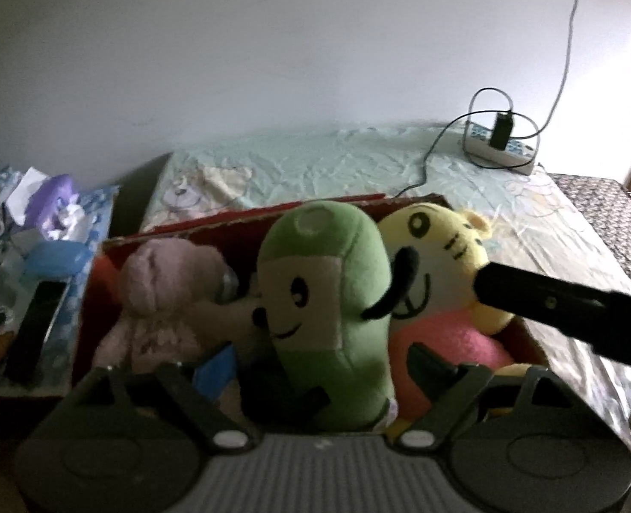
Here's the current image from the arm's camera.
- How much depth separates point (142, 94) from point (585, 170)?
- 24.7 cm.
- how far is point (311, 355) from point (255, 20) in real life
- 57.7 cm.
- Is it more than 30 cm from the camera to point (532, 257)? (Y/N)
- Y.
